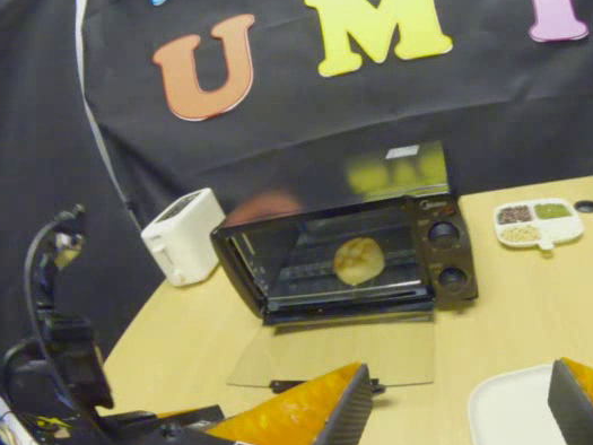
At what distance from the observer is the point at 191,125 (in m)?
0.984

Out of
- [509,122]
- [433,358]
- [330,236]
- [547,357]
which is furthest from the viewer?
[509,122]

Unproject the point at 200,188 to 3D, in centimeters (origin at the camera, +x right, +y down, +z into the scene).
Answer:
(-29.6, -11.1, 104.9)

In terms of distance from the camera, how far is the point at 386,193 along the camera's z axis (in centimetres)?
41.8

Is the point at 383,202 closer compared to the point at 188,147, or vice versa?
the point at 383,202

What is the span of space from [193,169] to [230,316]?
0.565 metres

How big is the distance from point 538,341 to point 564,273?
0.146 m

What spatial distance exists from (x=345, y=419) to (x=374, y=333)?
1.253 feet

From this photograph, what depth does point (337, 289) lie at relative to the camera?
50.9 centimetres

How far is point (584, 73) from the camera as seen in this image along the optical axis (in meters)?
0.633

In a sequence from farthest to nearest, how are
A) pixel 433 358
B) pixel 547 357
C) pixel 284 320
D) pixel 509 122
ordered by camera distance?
pixel 509 122
pixel 284 320
pixel 433 358
pixel 547 357

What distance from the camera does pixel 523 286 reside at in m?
0.421

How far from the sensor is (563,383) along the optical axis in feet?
0.306

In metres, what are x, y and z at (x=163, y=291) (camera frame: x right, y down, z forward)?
(-0.343, 0.177, 0.826)

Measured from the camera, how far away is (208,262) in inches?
32.07

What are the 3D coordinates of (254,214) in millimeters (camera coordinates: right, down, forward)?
(-61, -13, 514)

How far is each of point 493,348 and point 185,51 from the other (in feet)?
3.513

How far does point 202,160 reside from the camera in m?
1.019

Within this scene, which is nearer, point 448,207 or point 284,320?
point 448,207

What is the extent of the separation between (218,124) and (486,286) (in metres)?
0.833

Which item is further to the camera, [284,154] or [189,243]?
[284,154]

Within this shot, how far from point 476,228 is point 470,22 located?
0.619m

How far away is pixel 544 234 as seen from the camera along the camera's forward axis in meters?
0.477
